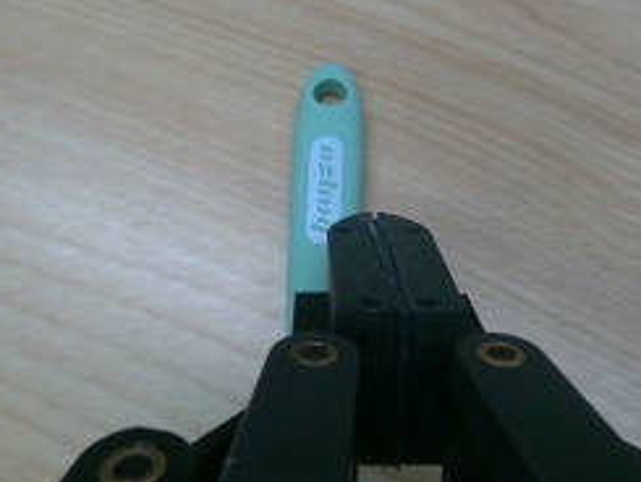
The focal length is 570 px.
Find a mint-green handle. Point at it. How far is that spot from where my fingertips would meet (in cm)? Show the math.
Where the fingertips would meet: at (368, 258), depth: about 11.2 cm
Mint-green handle: at (333, 166), depth: about 10.3 cm
Ahead = object depth - fingertip depth = 10.3 - 11.2 = -0.9 cm
Right of the fingertips: about -0.7 cm
Down from the fingertips: about -1.7 cm
Distance = sqrt(ahead^2 + right^2 + down^2) = sqrt((-0.9)^2 + (-0.7)^2 + (-1.7)^2) = 2.0 cm
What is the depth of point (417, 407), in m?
0.076
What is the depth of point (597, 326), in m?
0.111
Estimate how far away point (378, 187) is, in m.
0.119
